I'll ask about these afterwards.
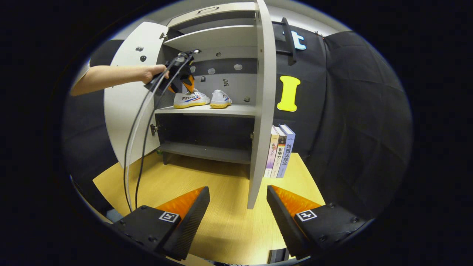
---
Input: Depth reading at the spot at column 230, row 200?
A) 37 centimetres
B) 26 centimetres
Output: A
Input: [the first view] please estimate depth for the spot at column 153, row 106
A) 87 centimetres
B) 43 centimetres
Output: B
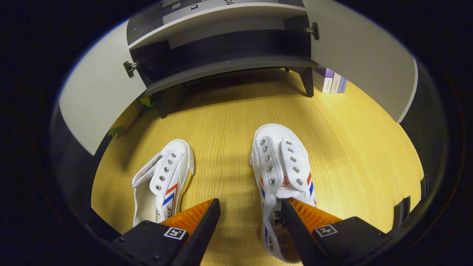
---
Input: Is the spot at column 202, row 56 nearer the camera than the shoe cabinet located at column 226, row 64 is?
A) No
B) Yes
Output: A
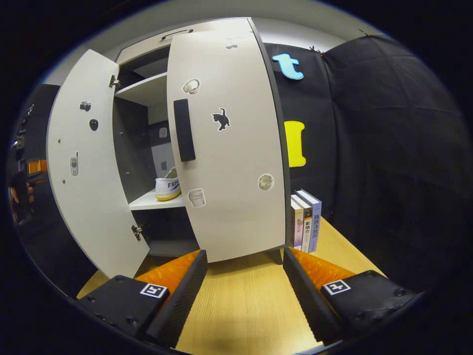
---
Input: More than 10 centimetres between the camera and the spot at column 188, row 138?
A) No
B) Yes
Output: B
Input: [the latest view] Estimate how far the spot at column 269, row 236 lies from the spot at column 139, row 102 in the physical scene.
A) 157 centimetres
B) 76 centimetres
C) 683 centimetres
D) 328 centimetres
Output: B
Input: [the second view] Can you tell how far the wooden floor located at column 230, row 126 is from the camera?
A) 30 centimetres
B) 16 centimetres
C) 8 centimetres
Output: A
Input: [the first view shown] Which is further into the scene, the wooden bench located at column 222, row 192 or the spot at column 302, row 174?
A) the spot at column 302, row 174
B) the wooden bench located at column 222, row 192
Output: A
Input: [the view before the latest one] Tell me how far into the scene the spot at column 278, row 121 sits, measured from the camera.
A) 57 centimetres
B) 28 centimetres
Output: B
